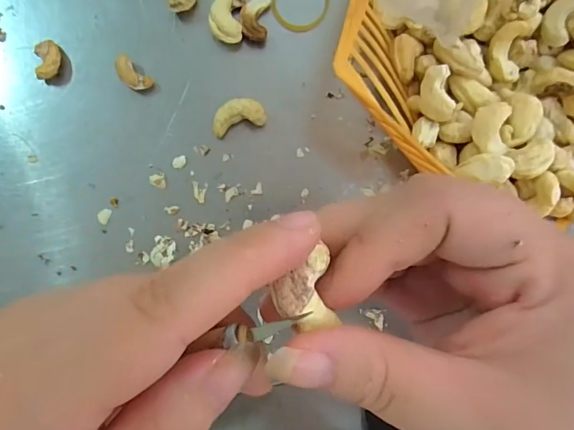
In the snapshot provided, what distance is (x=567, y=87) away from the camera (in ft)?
0.653

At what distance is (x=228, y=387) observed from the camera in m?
0.106

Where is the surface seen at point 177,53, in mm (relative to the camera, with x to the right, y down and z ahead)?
(-60, -88, 224)

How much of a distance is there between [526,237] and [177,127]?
0.173 meters

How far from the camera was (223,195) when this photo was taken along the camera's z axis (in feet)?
0.733

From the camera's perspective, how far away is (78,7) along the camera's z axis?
0.726 ft

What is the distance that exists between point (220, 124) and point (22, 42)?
0.121m

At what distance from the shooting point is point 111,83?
0.222 m

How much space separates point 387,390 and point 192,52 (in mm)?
193

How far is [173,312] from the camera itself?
3.44 inches

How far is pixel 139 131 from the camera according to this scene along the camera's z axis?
22.2cm

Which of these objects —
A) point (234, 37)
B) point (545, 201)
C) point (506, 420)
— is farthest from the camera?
point (234, 37)

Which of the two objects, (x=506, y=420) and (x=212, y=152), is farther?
(x=212, y=152)

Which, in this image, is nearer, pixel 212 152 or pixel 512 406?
pixel 512 406

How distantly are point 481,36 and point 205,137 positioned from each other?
14.1 cm

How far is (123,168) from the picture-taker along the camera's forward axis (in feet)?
0.723

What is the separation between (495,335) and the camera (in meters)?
0.110

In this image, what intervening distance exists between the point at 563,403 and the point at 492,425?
0.017 m

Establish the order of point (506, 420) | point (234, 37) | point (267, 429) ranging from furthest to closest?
point (267, 429)
point (234, 37)
point (506, 420)

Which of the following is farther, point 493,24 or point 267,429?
point 267,429

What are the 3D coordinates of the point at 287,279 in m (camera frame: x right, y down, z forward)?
(0.000, 0.016, 0.107)

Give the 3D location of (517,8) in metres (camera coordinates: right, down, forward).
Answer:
(0.100, -0.091, 0.197)

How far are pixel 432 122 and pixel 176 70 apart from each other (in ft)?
0.434
